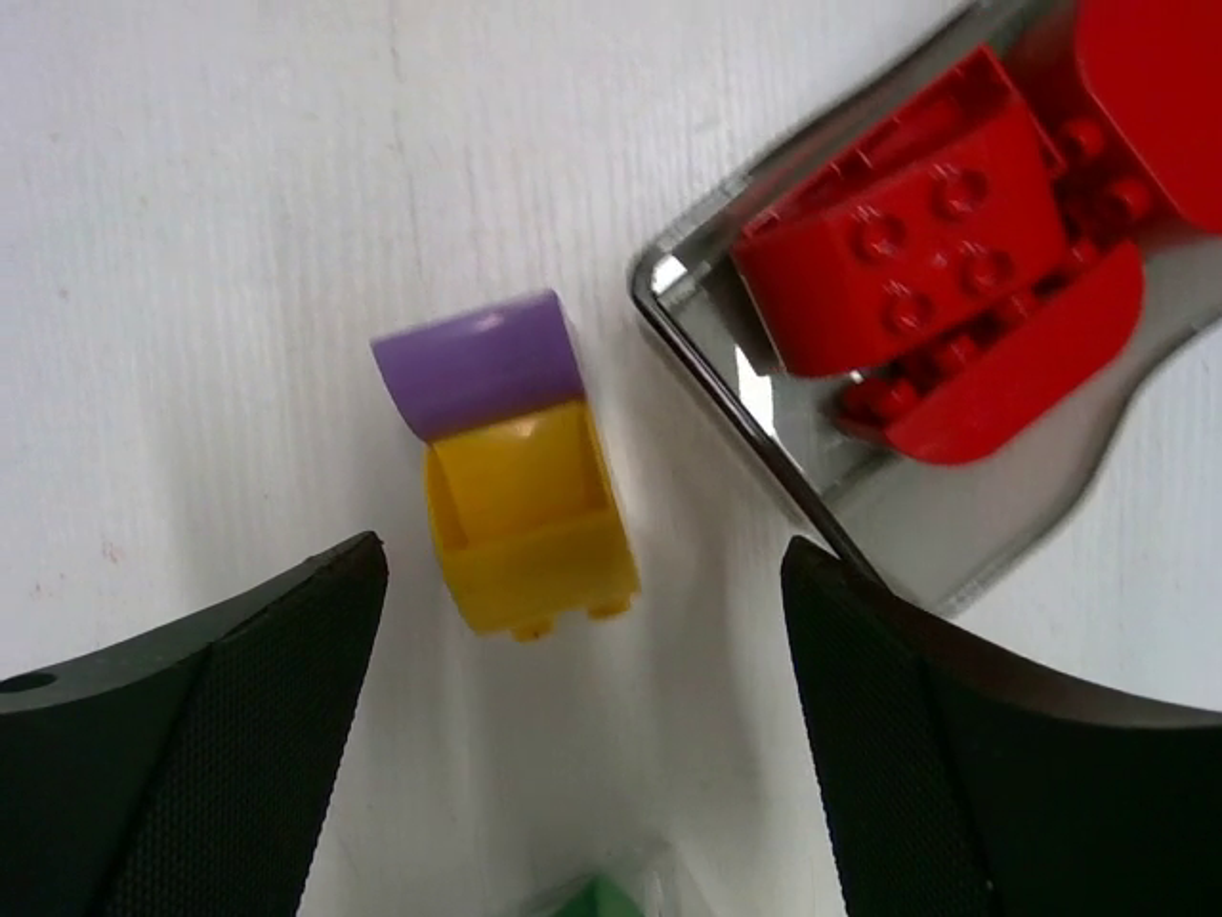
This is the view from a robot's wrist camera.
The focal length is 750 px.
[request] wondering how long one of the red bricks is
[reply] 0.062 m.
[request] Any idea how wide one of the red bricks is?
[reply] 0.041 m.
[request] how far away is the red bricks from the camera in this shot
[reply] 0.140 m.
